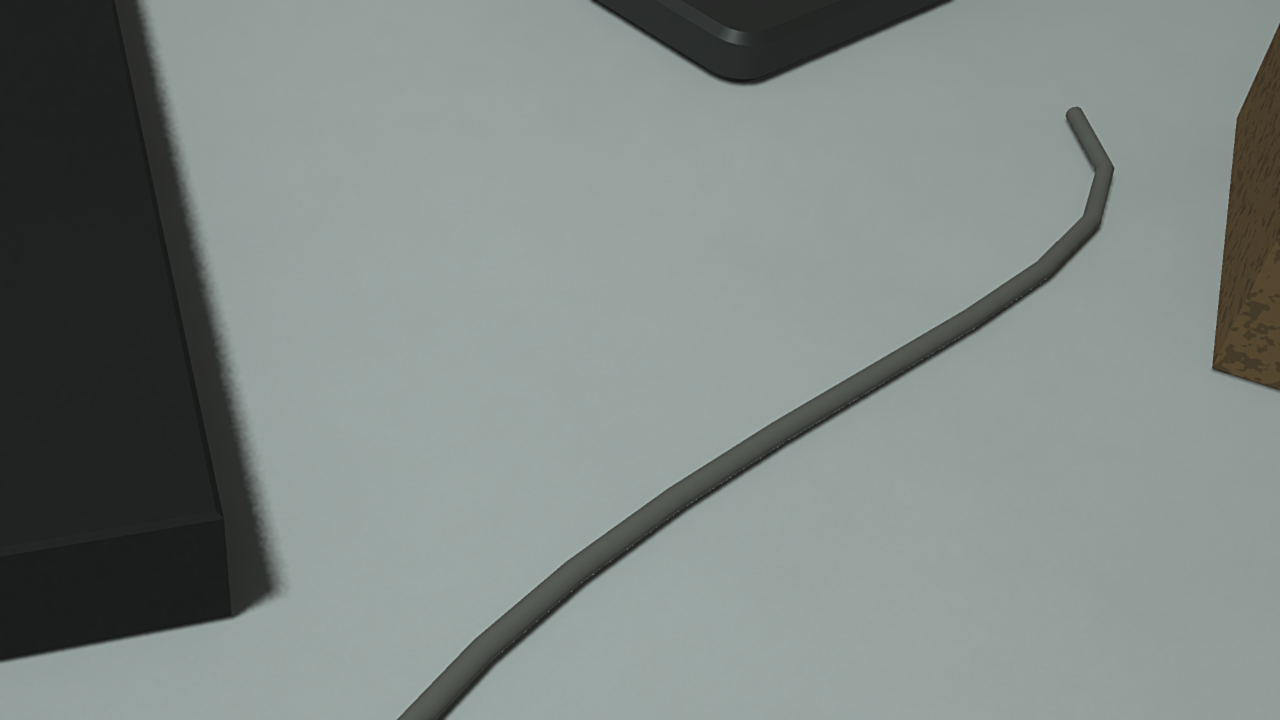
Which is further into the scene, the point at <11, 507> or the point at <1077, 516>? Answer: The point at <1077, 516>.
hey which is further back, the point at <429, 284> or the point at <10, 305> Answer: The point at <429, 284>.
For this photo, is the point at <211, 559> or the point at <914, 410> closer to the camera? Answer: The point at <211, 559>.
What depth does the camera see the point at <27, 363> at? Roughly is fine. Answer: 20 centimeters.
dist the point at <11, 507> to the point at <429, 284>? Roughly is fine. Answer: 9 centimeters.
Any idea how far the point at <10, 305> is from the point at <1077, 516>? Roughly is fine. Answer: 16 centimeters.
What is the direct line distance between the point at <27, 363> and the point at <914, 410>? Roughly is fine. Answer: 14 centimeters.
